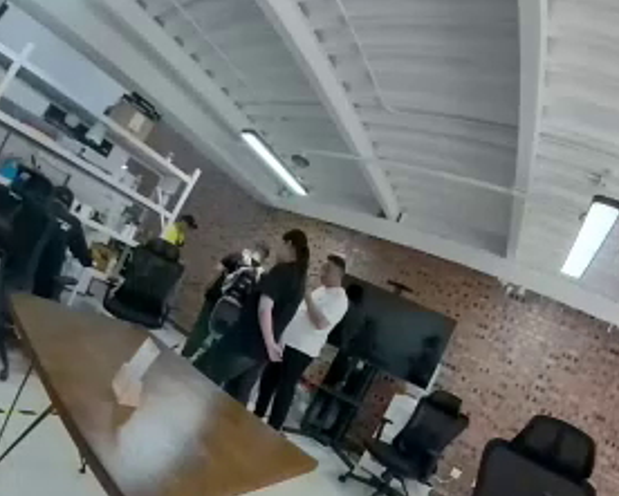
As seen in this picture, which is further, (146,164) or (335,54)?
(146,164)

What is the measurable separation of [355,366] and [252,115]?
313.1cm

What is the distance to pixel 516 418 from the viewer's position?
276.2 cm

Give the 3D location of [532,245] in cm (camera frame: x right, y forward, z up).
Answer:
(241.6, 334.3, 13.0)

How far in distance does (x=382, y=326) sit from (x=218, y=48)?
304.2 centimetres

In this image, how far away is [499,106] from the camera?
216.5cm

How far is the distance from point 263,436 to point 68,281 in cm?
178.5

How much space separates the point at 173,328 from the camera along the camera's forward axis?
5.015 meters

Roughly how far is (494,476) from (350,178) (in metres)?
3.861

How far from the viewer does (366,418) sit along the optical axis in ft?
11.016

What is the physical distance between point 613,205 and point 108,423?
103.04 inches

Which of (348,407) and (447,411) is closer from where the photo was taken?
(447,411)

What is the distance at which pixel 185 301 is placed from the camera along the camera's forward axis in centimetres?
545.8

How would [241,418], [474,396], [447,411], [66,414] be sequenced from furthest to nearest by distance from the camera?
[474,396]
[447,411]
[241,418]
[66,414]

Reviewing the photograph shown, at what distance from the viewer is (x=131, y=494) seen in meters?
0.382

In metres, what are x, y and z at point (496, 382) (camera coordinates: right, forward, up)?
(1.959, 3.016, -1.318)

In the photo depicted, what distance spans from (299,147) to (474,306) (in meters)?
2.831

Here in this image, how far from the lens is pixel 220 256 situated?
556.2 centimetres

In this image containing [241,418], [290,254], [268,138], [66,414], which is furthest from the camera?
[268,138]

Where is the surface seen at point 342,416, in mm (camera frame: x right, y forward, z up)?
(329, 3178, -1720)

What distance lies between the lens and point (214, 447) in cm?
65.8

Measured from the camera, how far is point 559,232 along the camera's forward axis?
2.892 meters

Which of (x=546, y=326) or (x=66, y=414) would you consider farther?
(x=546, y=326)
